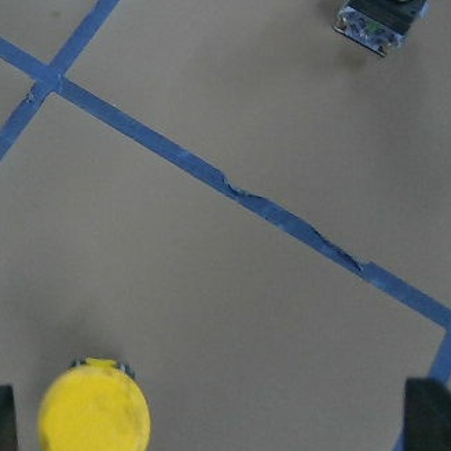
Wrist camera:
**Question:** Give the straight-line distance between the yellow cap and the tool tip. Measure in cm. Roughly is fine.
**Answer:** 9 centimeters in a straight line.

